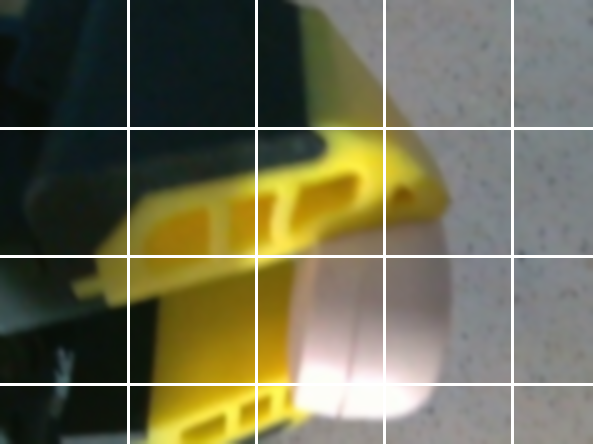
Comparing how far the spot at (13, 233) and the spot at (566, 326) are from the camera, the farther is the spot at (566, 326).
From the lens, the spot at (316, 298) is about 98 millimeters away.
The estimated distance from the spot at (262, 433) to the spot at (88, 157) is 86 millimeters.
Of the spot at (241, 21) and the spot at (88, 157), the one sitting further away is the spot at (241, 21).
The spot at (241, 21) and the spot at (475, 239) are 170 millimeters apart.
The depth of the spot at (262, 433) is 144 millimeters.
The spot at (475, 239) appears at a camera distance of 247 millimeters.
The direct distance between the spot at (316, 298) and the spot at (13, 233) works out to 43 millimeters.
